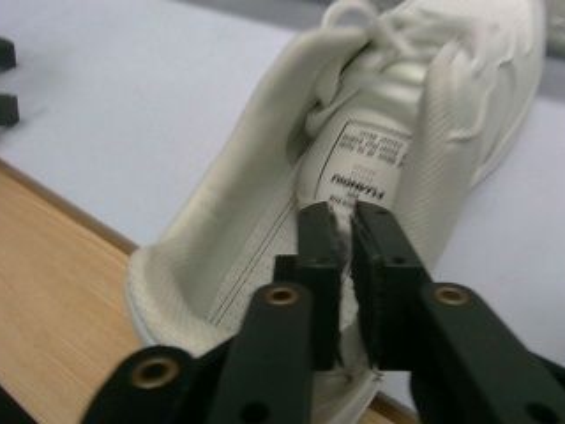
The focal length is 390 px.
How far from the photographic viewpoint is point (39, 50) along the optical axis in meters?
0.358

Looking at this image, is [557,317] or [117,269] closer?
[557,317]

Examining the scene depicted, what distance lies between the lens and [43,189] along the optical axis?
26.7 centimetres

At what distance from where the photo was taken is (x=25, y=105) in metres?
0.315

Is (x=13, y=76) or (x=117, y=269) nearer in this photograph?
(x=117, y=269)

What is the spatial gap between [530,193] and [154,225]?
207mm

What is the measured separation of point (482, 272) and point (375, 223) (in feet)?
0.369

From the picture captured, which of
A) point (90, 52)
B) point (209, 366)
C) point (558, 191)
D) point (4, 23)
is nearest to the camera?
point (209, 366)

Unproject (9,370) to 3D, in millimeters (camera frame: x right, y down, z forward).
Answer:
(-142, 83, 209)

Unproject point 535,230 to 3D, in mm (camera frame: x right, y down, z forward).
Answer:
(125, 9, 181)

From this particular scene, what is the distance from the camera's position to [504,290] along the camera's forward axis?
16.9cm

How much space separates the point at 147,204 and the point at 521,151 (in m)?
0.220

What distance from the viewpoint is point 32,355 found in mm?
211

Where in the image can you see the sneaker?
(376,159)

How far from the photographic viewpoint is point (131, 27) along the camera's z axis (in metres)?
0.352

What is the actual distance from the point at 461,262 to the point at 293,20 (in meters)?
0.239

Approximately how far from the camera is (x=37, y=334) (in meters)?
0.217

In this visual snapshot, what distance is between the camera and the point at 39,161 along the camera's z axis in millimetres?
275
